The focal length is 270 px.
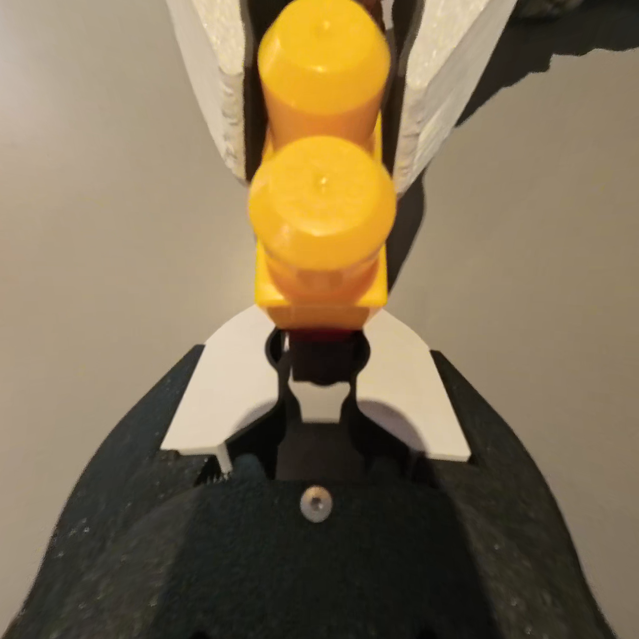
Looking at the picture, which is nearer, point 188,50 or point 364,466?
point 188,50

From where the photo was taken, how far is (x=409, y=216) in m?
0.158

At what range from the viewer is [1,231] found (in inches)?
5.93

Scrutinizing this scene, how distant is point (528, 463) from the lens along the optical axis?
61mm

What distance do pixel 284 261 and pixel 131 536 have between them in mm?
53

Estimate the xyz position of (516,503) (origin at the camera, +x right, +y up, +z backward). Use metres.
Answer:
(0.040, -0.037, -0.054)

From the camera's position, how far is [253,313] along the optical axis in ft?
0.360

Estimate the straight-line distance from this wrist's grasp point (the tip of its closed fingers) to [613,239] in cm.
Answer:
17.9

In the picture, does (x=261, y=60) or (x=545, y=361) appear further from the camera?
(x=545, y=361)

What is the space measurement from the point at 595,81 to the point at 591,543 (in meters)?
0.275

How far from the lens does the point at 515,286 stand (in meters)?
0.152

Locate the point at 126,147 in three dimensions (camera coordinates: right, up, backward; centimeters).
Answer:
(-11.7, 10.4, -16.2)

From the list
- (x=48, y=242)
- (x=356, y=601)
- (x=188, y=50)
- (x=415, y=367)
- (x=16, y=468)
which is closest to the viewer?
(x=356, y=601)

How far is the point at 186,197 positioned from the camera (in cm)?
15.7

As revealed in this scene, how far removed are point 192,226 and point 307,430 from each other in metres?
0.130

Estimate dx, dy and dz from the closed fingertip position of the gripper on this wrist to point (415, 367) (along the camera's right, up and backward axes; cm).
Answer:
(3.1, -2.5, 5.8)

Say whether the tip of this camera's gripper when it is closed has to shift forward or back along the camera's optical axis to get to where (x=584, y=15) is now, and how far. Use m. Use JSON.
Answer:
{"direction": "forward", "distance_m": 0.043}

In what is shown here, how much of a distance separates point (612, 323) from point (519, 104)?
147 mm

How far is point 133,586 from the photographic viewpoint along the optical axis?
40 mm

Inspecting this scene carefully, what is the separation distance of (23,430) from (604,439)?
0.293 meters

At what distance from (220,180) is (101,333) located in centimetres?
10.8

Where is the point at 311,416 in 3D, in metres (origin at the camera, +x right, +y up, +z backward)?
(-0.004, -0.050, -0.137)

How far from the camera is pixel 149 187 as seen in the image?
15.8 cm

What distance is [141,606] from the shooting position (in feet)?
0.125

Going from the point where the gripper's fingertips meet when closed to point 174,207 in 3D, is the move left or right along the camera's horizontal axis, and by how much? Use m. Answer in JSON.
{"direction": "left", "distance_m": 0.084}

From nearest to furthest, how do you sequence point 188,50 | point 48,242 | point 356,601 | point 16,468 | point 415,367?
point 356,601 < point 188,50 < point 415,367 < point 16,468 < point 48,242
